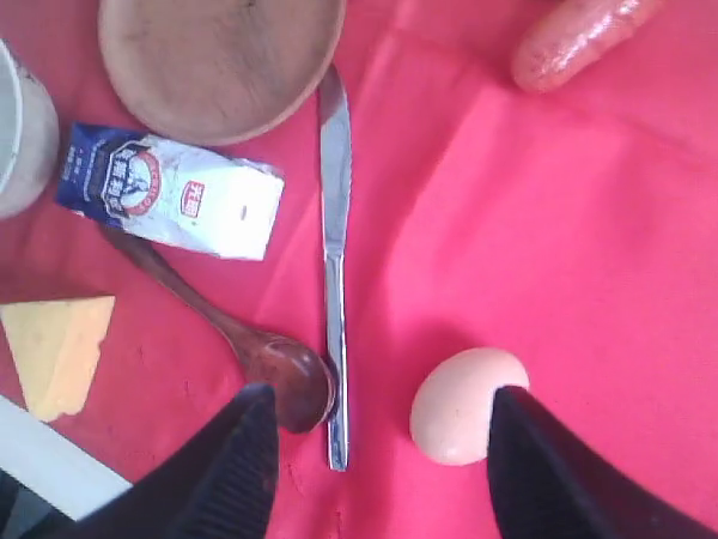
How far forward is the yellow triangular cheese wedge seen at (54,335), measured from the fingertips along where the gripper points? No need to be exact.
About 0.18 meters
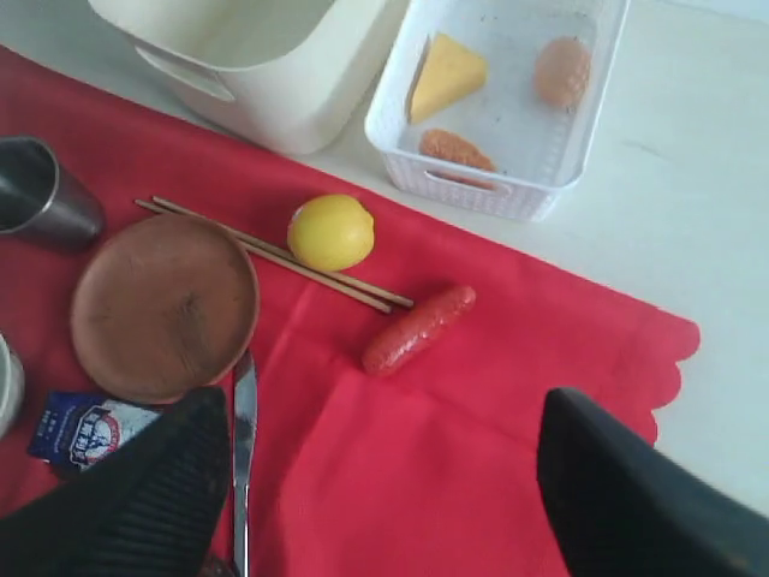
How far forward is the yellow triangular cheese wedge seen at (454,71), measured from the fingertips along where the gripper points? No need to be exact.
About 0.39 meters
